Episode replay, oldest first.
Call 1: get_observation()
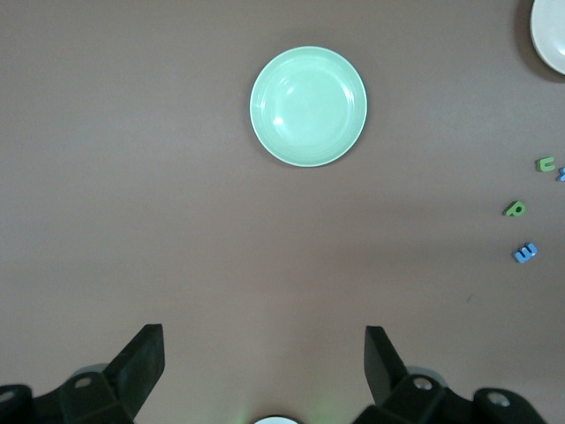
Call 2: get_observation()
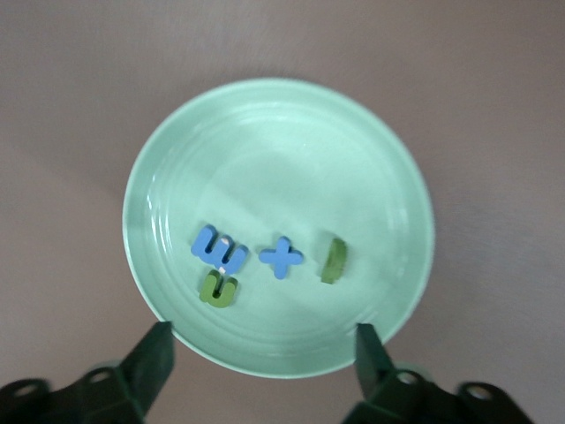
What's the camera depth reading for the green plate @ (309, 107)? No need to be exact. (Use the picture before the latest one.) About 60 cm
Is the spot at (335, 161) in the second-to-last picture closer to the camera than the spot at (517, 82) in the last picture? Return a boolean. False
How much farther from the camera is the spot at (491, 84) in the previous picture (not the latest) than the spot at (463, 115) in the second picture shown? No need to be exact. 38 cm
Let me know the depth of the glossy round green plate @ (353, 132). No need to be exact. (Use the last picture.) About 21 cm
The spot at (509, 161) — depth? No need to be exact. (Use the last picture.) About 22 cm
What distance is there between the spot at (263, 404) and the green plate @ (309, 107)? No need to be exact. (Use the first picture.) About 60 cm
